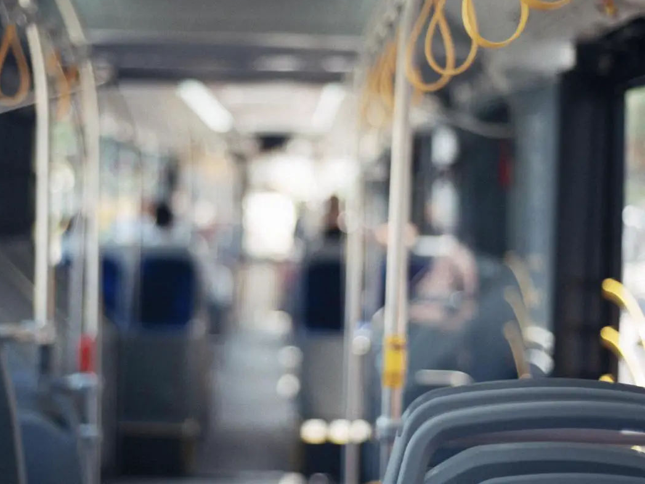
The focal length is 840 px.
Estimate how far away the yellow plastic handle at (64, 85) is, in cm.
367.2
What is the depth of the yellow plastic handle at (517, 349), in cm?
435.4
